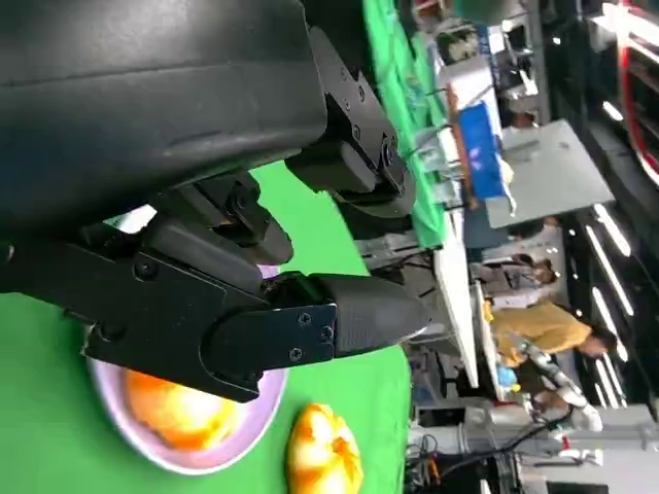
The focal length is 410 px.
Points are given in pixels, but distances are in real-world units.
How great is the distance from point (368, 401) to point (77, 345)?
0.453 m

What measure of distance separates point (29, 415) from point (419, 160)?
89.8cm

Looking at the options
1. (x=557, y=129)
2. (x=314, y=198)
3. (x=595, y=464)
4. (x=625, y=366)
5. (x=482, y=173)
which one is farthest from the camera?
(x=625, y=366)

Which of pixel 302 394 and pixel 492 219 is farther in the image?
pixel 492 219

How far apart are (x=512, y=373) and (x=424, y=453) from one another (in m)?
0.796

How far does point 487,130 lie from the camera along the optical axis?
1.010m

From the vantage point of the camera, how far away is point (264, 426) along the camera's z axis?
1.046 ft

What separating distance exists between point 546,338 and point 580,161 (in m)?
1.411

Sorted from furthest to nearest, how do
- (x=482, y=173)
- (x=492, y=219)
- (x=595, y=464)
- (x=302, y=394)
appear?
(x=595, y=464) > (x=492, y=219) > (x=482, y=173) > (x=302, y=394)

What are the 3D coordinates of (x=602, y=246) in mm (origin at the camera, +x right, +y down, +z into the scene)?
(3416, -27, 5127)

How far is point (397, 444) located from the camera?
0.674 meters

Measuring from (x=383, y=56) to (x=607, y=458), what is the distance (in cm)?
268.5

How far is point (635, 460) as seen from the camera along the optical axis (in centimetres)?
228.1

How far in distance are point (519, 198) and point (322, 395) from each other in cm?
117.0

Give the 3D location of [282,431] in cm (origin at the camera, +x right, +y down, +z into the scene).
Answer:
(-5.0, 17.4, 38.3)

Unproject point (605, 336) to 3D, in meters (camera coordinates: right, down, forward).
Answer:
(1.598, 0.518, 2.368)

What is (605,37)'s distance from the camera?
16.422 feet

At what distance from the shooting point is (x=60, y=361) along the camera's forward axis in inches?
8.32

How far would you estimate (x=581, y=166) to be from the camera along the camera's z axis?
4.532 ft

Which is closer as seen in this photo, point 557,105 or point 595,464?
point 595,464

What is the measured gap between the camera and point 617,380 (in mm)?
4871

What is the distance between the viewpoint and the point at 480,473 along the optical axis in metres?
2.595

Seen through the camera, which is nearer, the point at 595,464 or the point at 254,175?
the point at 254,175
